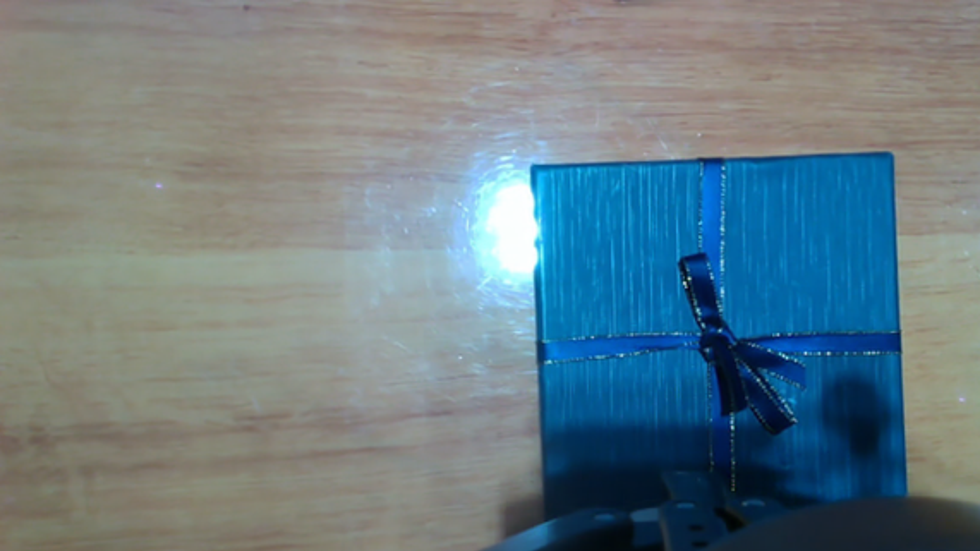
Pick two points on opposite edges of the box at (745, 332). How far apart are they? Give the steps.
Physical size ≈ 14.7 cm
Opposite edges: (539, 341), (897, 326)
Apparent size = √((897 − 539)² + (341 − 326)²) = 358 px
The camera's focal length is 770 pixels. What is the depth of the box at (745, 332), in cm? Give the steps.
Distance from the camera = focal length × physical size ÷ apparent size = 770 × 14.7 ÷ 358 = 31.6 cm
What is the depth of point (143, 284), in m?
0.387
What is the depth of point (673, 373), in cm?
31.6
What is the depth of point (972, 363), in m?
0.401
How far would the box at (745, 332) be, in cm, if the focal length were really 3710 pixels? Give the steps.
Distance from the camera = focal length × physical size ÷ apparent size = 3710 × 14.7 ÷ 358 = 152.3 cm
